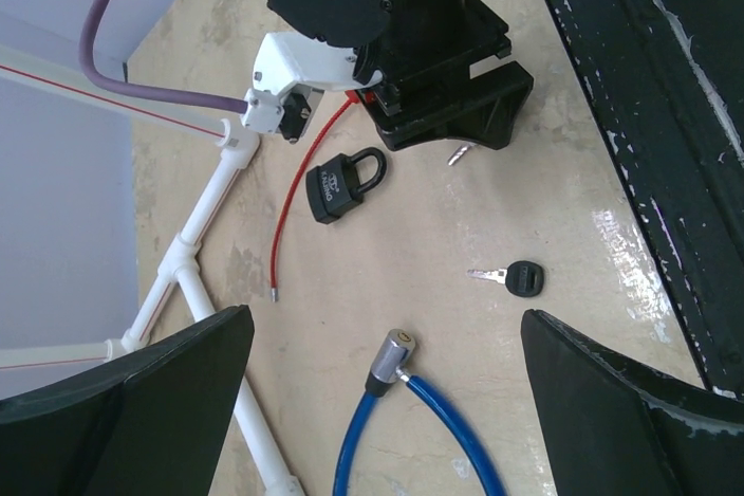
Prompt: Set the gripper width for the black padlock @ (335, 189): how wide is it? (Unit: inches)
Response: ~2.1 in

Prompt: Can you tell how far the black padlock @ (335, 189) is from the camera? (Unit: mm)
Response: ~432 mm

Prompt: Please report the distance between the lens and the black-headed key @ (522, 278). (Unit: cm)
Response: ~33.2 cm

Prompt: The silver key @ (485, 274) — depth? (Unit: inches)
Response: ~14.0 in

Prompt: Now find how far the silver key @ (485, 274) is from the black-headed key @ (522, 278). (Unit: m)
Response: ~0.033 m

